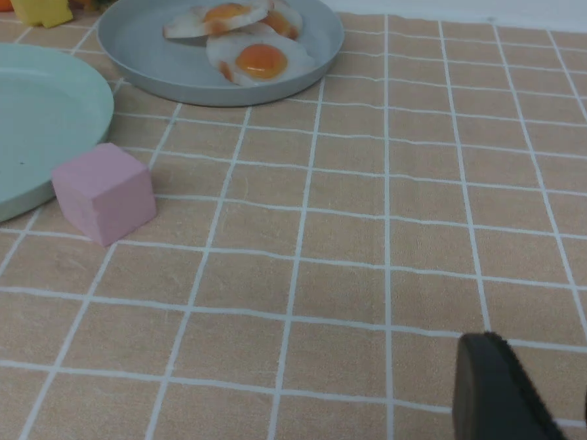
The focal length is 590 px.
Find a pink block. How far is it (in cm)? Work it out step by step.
Location: (103, 191)
Edge pixels: (65, 216), (149, 170)
Span in the image = √((149 - 65)² + (216 - 170)²) = 96 px
True span ≈ 5.2 cm
Distance from the camera = focal length · true span / span in the image = 590 · 5.2 / 96 = 32.0 cm
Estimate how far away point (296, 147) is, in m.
0.384
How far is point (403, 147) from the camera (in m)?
0.390
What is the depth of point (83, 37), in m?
0.478
